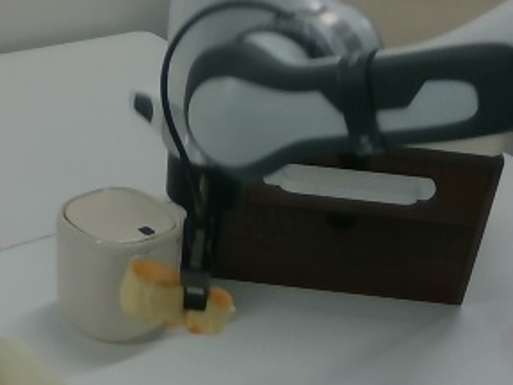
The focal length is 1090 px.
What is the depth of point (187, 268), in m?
0.964
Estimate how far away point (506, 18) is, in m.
0.674
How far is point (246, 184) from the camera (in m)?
0.960
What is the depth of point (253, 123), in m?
0.753
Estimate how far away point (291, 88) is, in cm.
73.4
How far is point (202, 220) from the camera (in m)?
0.960
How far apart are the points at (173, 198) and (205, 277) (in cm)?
7.6
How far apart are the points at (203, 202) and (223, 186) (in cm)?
2.3
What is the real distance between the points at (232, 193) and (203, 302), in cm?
13.9
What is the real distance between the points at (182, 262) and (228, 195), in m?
0.072
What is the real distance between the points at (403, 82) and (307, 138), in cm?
8.1
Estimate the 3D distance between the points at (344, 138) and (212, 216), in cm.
24.2
